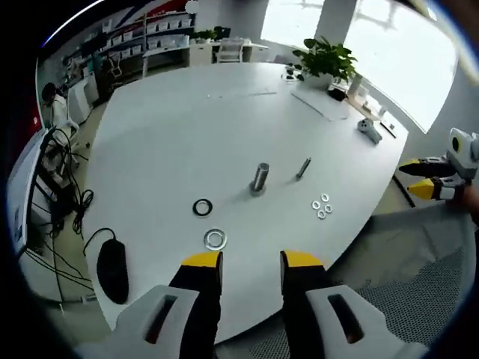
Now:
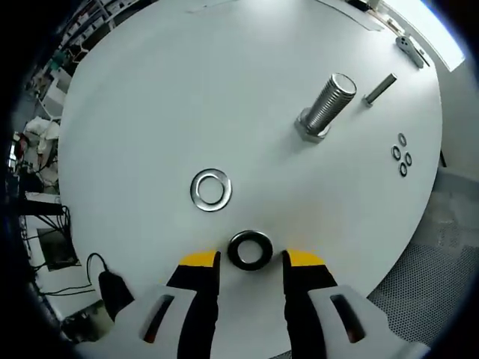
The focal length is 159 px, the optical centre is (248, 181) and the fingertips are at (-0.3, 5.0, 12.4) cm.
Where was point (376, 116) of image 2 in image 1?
[303, 184]
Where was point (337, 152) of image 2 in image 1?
[269, 202]
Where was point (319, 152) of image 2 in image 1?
[258, 201]
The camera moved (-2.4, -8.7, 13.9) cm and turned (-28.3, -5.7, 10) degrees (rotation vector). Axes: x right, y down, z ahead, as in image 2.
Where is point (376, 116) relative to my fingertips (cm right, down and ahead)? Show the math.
Same point in image 1: (303, 184)
Lens distortion: too large to triangulate
Estimated depth ≈ 13.8 cm
Right of the camera ≈ 15.9 cm
Down from the camera ≈ -8.2 cm
From the fingertips = (right, down, depth) - fingertips = (15.9, -8.2, 13.8) - (-0.3, 5.0, 12.4) = (16.2, -13.2, 1.4) cm
Between the fingers? no
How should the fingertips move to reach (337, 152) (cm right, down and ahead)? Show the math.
Same point in image 1: (269, 202)
Lens distortion: too large to triangulate
Estimated depth ≈ 13.3 cm
Right of the camera ≈ 8.4 cm
Down from the camera ≈ -2.7 cm
From the fingertips = (right, down, depth) - fingertips = (8.4, -2.7, 13.3) - (-0.3, 5.0, 12.4) = (8.7, -7.7, 0.9) cm
Between the fingers? no
